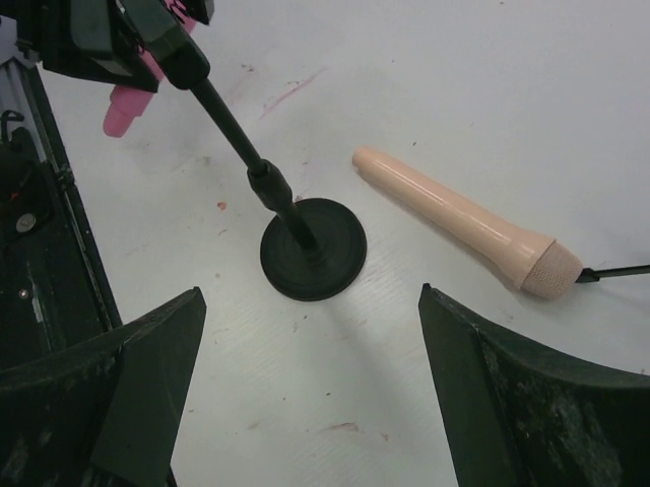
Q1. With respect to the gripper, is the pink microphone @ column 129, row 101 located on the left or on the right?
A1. left

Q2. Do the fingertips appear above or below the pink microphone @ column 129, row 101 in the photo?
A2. below

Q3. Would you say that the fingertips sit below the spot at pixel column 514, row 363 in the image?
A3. no

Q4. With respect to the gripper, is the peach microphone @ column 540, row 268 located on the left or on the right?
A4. right

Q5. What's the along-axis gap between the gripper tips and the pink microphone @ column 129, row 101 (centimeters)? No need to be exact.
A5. 27 cm

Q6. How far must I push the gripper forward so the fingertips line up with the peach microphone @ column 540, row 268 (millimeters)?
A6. 103 mm

